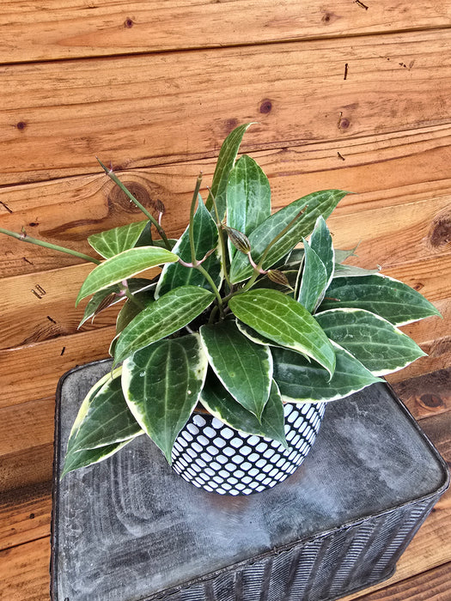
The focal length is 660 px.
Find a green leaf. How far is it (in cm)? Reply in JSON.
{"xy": [165, 387], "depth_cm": 51.4}
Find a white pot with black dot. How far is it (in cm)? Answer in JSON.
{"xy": [244, 452], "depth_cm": 56.6}
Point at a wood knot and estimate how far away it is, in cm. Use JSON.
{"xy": [124, 201], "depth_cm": 73.0}
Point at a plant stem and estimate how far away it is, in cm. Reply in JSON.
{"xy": [221, 240], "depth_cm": 54.8}
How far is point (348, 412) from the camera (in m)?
0.745
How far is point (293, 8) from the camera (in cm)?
67.8
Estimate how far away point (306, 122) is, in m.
0.748
